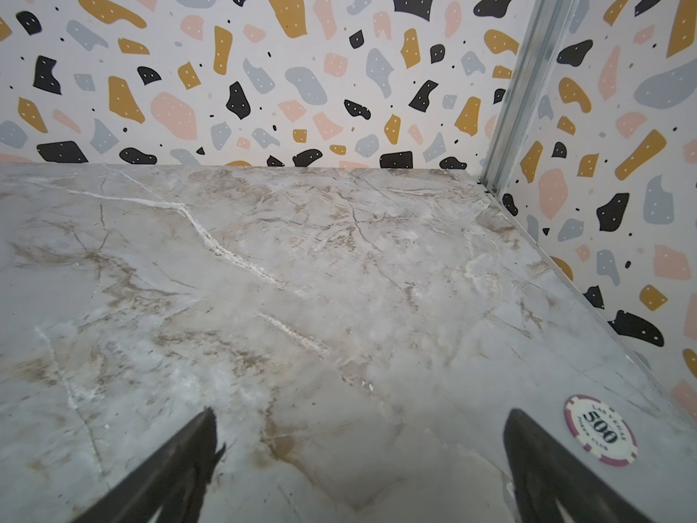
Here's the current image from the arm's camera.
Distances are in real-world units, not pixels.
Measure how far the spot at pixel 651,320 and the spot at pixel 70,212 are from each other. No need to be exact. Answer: ~0.62 meters
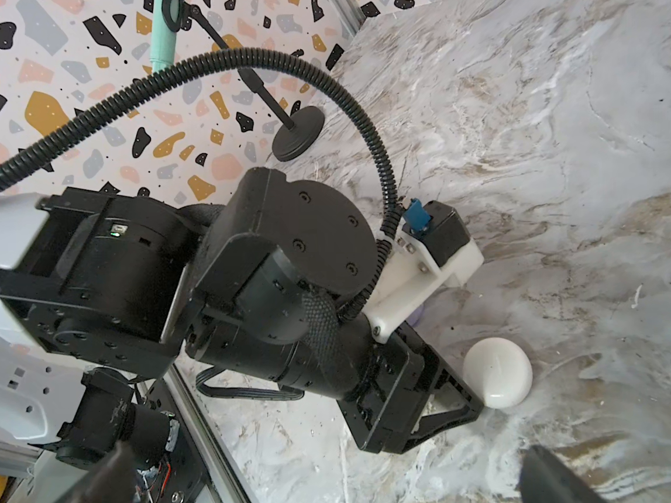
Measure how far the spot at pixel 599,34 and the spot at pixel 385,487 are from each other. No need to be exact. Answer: ~0.48 meters
